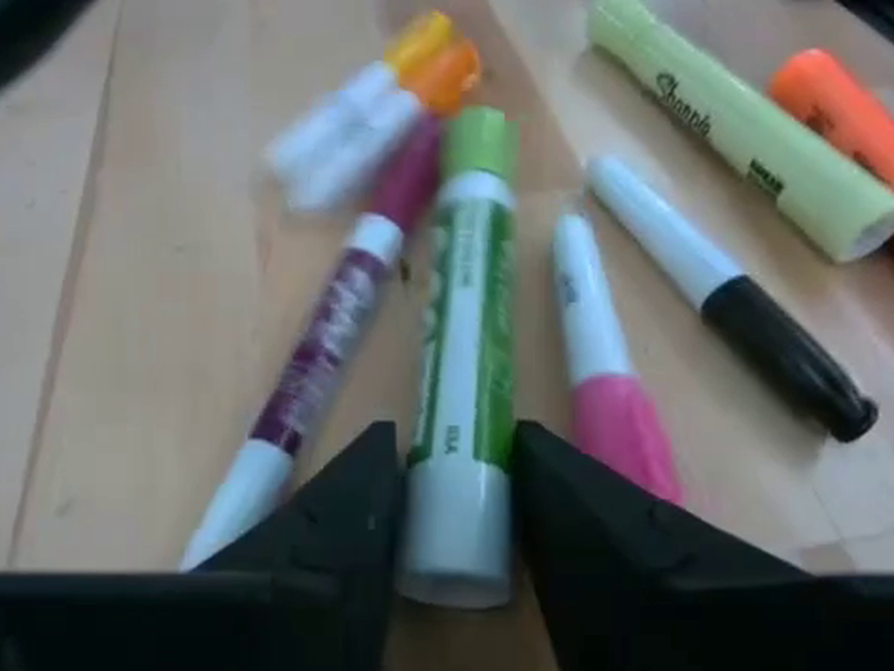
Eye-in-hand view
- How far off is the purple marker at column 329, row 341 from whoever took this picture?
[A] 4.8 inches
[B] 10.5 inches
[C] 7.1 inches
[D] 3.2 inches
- A
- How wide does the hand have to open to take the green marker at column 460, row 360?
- 0.6 inches
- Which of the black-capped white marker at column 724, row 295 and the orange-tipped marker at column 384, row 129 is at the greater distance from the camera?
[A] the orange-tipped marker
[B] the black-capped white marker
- A
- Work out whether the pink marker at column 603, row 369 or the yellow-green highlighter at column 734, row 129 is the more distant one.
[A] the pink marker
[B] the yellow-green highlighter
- B
